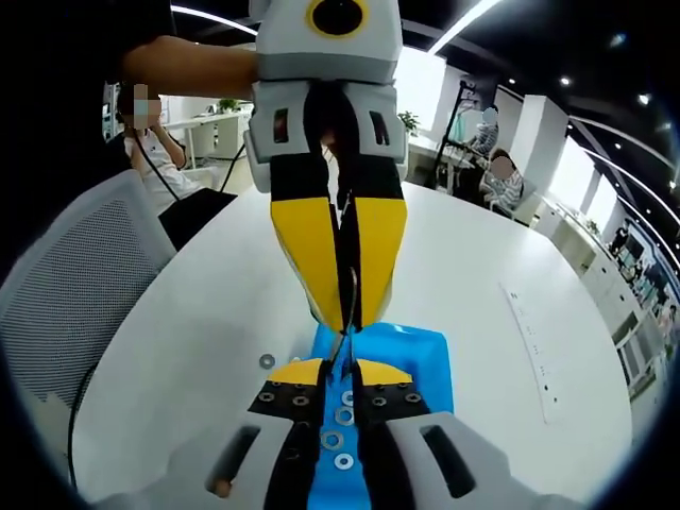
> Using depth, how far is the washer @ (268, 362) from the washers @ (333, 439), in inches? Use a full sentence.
Between the washer @ (268, 362) and the washers @ (333, 439), the distance is 3.8 inches.
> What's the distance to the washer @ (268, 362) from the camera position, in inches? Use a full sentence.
In this image, the depth of the washer @ (268, 362) is roughly 7.8 inches.
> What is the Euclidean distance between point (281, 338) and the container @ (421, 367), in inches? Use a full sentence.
The straight-line distance between point (281, 338) and the container @ (421, 367) is 6.0 inches.
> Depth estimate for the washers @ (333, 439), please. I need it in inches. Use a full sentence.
From where the picture was taken, the washers @ (333, 439) is about 5.8 inches away.
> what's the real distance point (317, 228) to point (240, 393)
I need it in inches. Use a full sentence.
Point (317, 228) and point (240, 393) are 7.2 inches apart.
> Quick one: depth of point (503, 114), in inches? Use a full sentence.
In this image, the depth of point (503, 114) is roughly 101.6 inches.
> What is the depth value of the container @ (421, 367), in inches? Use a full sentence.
The camera is separated from the container @ (421, 367) by 8.1 inches.
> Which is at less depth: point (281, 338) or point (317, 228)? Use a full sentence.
Comparing point (281, 338) and point (317, 228), the smaller distance from the camera belongs to point (317, 228).
